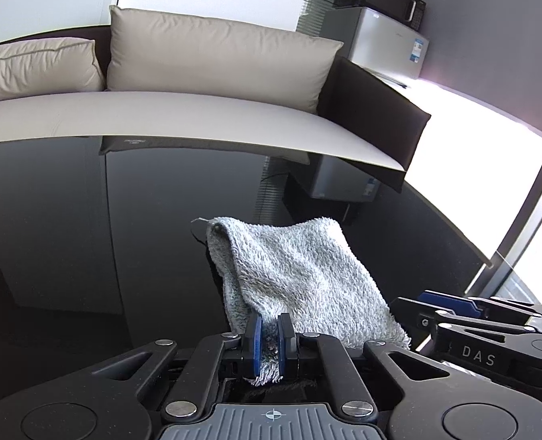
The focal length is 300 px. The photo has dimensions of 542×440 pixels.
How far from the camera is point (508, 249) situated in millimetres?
966

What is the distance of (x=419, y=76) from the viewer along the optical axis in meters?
1.433

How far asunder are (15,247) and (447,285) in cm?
47.0

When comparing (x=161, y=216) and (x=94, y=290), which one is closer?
(x=94, y=290)

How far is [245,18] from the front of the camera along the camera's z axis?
123.5 cm

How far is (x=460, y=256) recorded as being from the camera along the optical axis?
14.68 inches

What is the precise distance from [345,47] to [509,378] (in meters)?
1.616

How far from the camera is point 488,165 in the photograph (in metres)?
1.078

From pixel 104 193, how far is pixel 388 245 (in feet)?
1.139

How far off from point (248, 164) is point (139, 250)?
250 millimetres

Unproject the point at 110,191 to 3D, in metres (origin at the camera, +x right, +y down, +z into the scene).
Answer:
(-0.191, -0.038, 0.323)

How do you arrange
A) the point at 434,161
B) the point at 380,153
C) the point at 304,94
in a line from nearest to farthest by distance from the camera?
the point at 380,153, the point at 304,94, the point at 434,161

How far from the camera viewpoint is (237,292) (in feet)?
0.699

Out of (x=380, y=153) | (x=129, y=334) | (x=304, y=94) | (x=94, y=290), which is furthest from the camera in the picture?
(x=304, y=94)

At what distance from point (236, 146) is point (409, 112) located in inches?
25.88

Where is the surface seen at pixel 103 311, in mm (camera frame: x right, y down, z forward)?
(-123, 64, 189)

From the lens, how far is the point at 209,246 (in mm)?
261

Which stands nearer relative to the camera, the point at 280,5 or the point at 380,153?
the point at 380,153

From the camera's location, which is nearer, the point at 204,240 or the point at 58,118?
the point at 204,240

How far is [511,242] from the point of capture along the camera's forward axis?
3.113 ft

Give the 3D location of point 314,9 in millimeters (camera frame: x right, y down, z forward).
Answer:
(268, -1362, 1574)

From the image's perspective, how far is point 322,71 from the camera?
46.75 inches

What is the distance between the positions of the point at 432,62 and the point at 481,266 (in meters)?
1.469
